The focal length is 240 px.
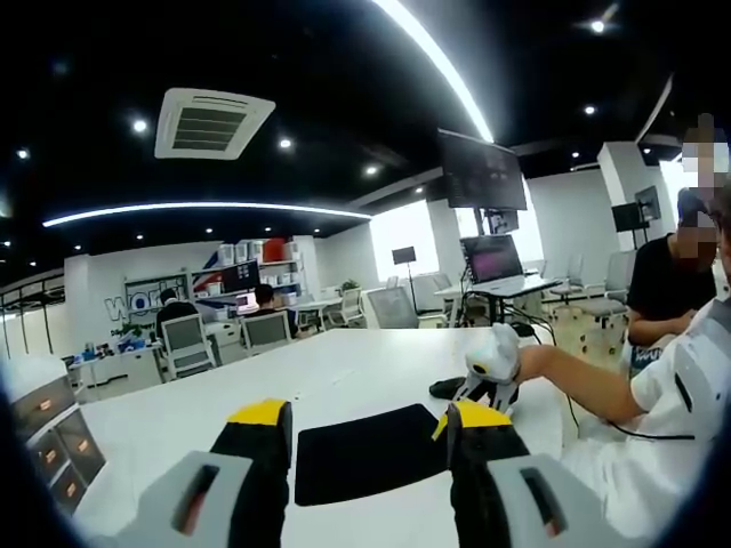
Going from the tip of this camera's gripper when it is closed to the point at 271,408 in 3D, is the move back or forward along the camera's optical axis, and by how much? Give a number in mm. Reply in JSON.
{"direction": "back", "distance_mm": 30}

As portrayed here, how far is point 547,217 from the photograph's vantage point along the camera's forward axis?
11.351 feet

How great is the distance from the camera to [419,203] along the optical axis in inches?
209.00

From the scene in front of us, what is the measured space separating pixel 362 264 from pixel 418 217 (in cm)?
184.8

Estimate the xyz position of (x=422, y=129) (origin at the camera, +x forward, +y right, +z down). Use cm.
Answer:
(267.1, 69.8, -215.7)

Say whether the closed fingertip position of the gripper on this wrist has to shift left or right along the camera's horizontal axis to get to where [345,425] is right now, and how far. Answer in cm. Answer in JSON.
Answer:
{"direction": "left", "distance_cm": 4.6}

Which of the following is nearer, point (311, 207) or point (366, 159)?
point (366, 159)

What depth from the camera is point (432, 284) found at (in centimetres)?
533.4

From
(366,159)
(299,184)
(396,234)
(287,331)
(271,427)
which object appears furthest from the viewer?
(396,234)

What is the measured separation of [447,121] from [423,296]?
12.563 ft

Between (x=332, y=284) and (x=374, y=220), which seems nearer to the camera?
(x=374, y=220)

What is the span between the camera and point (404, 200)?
210.54 inches

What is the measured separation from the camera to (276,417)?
89mm

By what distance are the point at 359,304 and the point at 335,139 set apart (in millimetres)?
2682

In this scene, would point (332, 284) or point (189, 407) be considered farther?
point (332, 284)

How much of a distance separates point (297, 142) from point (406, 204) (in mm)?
3481

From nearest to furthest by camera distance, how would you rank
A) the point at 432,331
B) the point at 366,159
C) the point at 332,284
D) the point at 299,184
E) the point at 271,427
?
the point at 271,427 < the point at 432,331 < the point at 366,159 < the point at 299,184 < the point at 332,284

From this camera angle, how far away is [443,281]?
3.07 metres

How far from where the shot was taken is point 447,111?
221.9 cm

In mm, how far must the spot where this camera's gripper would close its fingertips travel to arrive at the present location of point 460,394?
289

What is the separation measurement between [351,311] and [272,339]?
79.91 inches

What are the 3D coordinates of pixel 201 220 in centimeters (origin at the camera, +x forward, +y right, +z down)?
(401.1, -354.5, -144.8)

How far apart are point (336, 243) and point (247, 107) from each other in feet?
17.16

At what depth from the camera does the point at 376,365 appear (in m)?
0.74

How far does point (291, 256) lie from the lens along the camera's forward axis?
18.846 ft

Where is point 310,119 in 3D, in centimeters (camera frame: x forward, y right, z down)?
(215.7, -67.7, -192.0)

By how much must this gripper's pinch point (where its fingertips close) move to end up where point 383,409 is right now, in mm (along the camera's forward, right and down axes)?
(345, 30, 204)
